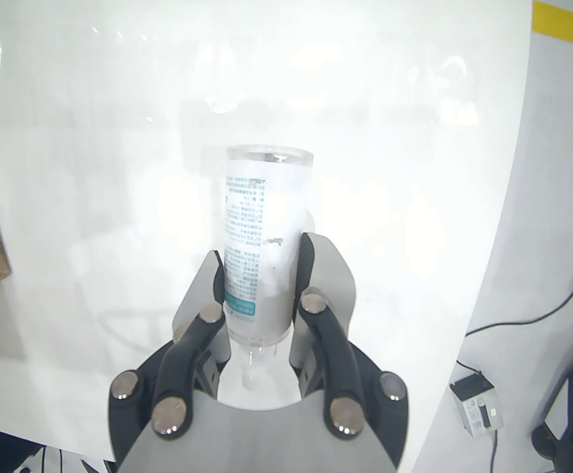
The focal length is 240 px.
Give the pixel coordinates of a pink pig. no pink pig visible
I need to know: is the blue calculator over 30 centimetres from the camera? not in view
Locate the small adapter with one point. (476, 405)
